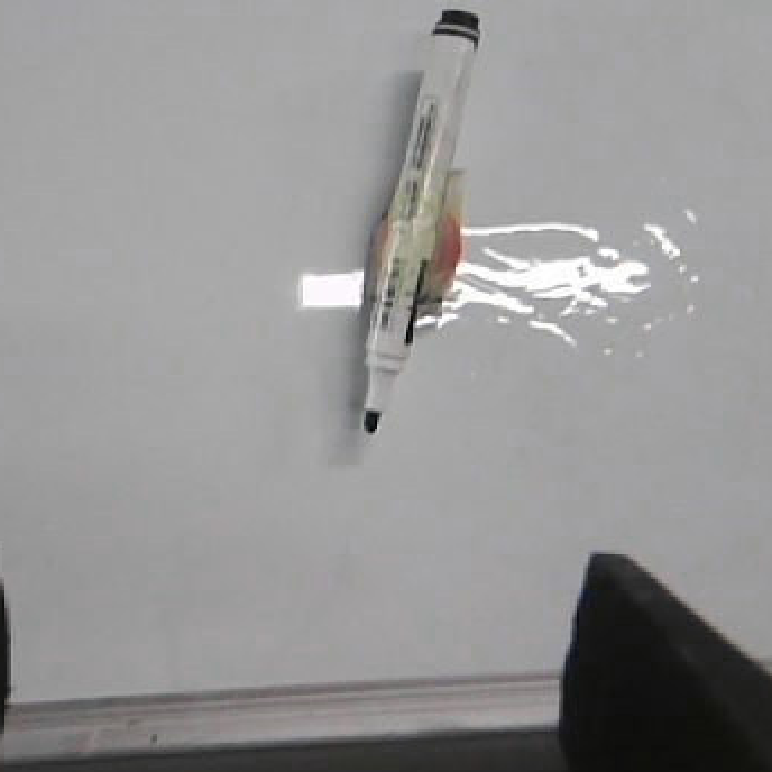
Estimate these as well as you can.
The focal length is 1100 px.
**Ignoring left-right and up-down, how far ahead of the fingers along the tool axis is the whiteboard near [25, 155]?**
27.1 cm

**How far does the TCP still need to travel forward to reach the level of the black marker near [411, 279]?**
23.9 cm

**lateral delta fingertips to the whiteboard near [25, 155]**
8.6 cm to the left

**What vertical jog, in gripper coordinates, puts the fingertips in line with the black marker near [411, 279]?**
4.3 cm down

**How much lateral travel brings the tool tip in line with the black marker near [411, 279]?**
4.2 cm to the right

